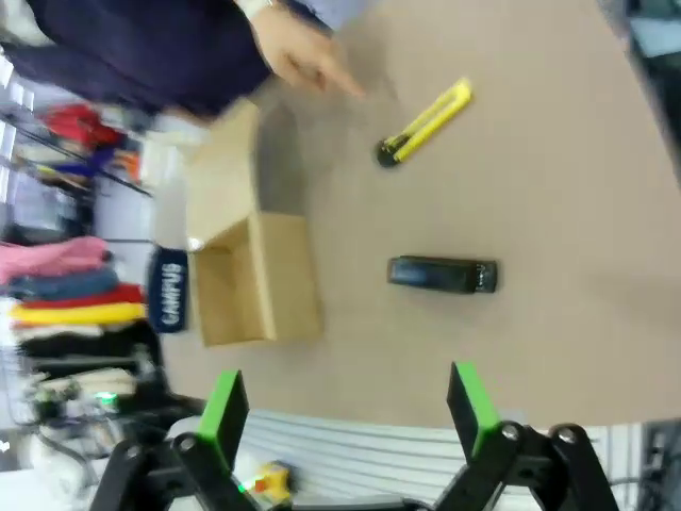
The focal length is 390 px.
* **distant one of point (329,250), point (505,392):** point (329,250)
* **camera depth of point (411,282):** 41 cm
* **measured depth of point (309,423):** 79 cm
* **point (282,378) observed depth:** 63 cm
* **depth to point (112,369):** 176 cm
* **point (411,282) to point (282,378) straight line:** 33 cm
* **point (329,250) to point (309,423) dist:** 45 cm
